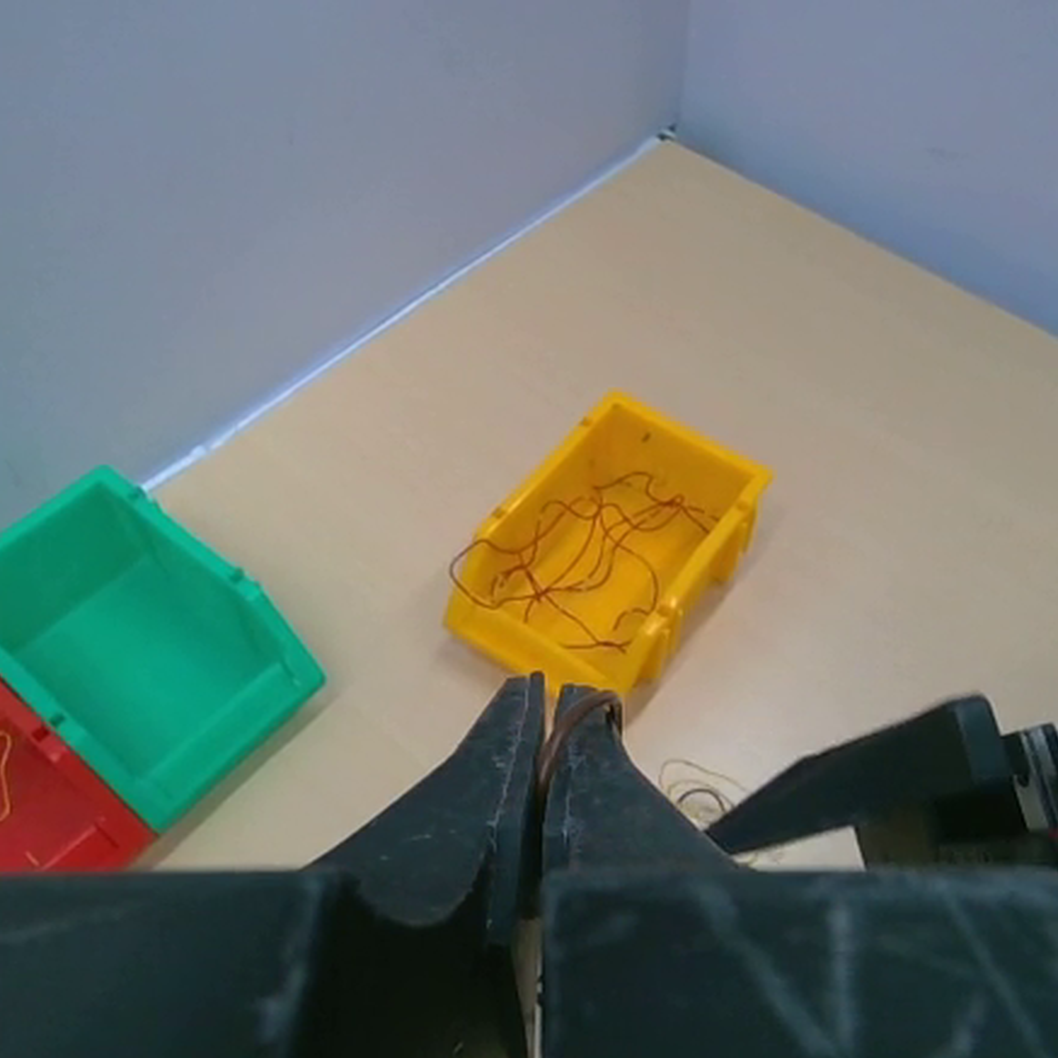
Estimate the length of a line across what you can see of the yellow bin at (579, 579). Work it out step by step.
True size ≈ 12.3 cm
Opposite edges: (520, 485), (689, 608)
Size in the image = √((689 − 520)² + (608 − 485)²) = 209 px
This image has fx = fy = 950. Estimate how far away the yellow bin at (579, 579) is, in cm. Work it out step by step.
Distance from the camera = focal length × true size / size in the image = 950 × 12.3 / 209 = 55.9 cm
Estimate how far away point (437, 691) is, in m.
0.570
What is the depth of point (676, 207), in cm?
83.8
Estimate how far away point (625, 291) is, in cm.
77.4
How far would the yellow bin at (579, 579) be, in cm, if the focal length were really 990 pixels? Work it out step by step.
Distance from the camera = focal length × true size / size in the image = 990 × 12.3 / 209 = 58.3 cm
